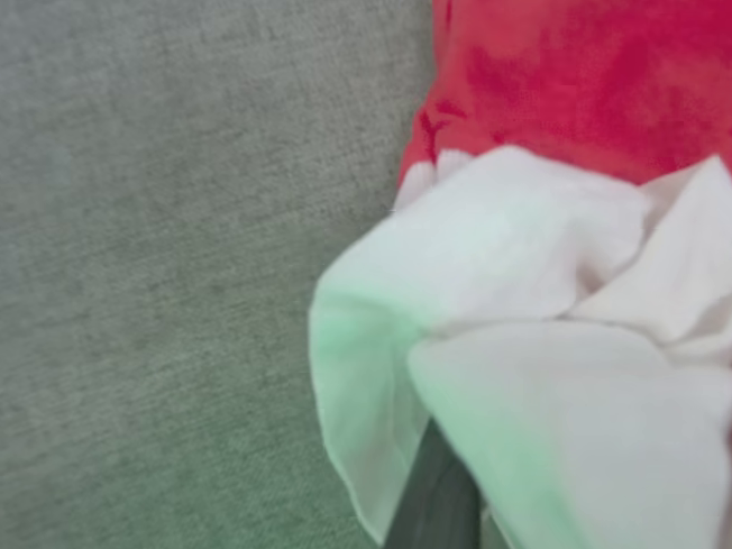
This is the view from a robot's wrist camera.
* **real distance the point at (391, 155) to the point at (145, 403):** 7 centimeters
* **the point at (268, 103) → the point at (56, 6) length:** 6 centimeters
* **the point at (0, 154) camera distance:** 14 centimeters
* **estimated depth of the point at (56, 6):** 15 centimeters
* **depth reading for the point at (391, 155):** 13 centimeters
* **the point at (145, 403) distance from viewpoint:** 13 centimeters
